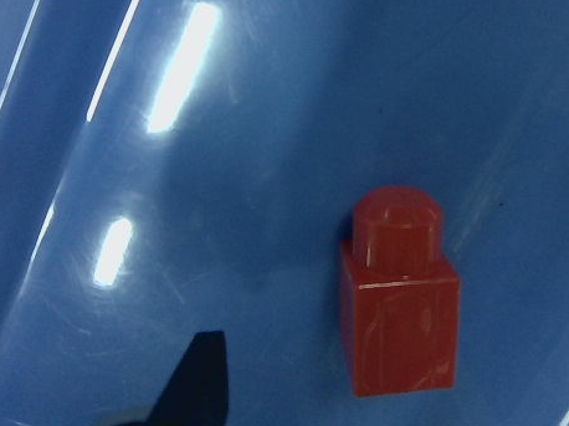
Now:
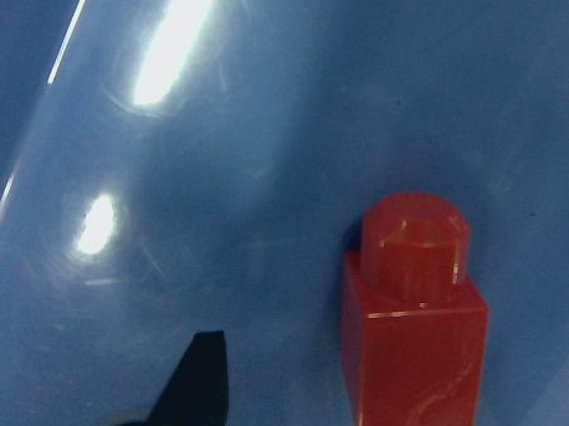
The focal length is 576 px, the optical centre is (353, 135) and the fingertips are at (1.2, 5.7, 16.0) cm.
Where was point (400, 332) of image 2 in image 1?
[386, 300]
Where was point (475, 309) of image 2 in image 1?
[449, 280]
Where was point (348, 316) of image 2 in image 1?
[343, 292]
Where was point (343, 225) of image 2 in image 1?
[338, 217]
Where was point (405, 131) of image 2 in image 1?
[388, 135]
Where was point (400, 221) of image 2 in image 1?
[384, 209]
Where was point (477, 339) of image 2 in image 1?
[452, 306]
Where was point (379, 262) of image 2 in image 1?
[367, 243]
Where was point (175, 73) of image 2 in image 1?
[193, 92]
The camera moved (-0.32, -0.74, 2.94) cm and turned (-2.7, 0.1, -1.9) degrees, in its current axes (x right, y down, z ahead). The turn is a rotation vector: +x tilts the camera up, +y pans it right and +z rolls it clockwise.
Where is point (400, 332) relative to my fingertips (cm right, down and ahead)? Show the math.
In image 1: (386, 300)
Lens distortion: small
Without the rotation = (386, 300) rotated by (2.7, -0.1, 1.9) degrees = (380, 272)
Shift in y = 272 - 332 = -60 px
Pixels from centre = 272 - 135 = 137 px
Depth = (focal length * move down - pixels from centre * move ahead) / shift = (576 * (-0.74) - 137 * 2.94) / (-60) = (-426.24 - 402.78) / (-60) = -829.02 / (-60) = 13.8 cm
Right of the camera = (x - centre x) * depth / focal length = (400 - 353) * 13.8 / 576 = 1.1 cm
Down from the camera = (y - centre y) * depth / focal length = (332 - 135) * 13.8 / 576 = 4.7 cm
Offset = (right, down, depth) - fingertips = (1.1, 4.7, 13.8) - (1.2, 5.7, 16.0) = (-0.1, -1.0, -2.2) cm
Between the fingers? maybe
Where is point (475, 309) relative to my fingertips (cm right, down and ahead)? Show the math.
In image 1: (449, 280)
Lens distortion: small
Without the rotation = (449, 280) rotated by (2.7, -0.1, 1.9) degrees = (443, 254)
Shift in y = 254 - 309 = -55 px
Pixels from centre = 254 - 135 = 119 px
Depth = (focal length * move down - pixels from centre * move ahead) / shift = (576 * (-0.74) - 119 * 2.94) / (-55) = (-426.24 - 349.86) / (-55) = -776.1 / (-55) = 14.1 cm
Right of the camera = (x - centre x) * depth / focal length = (475 - 353) * 14.1 / 576 = 3.0 cm
Down from the camera = (y - centre y) * depth / focal length = (309 - 135) * 14.1 / 576 = 4.3 cm
Offset = (right, down, depth) - fingertips = (3.0, 4.3, 14.1) - (1.2, 5.7, 16.0) = (1.8, -1.4, -1.9) cm
Between the fingers? maybe
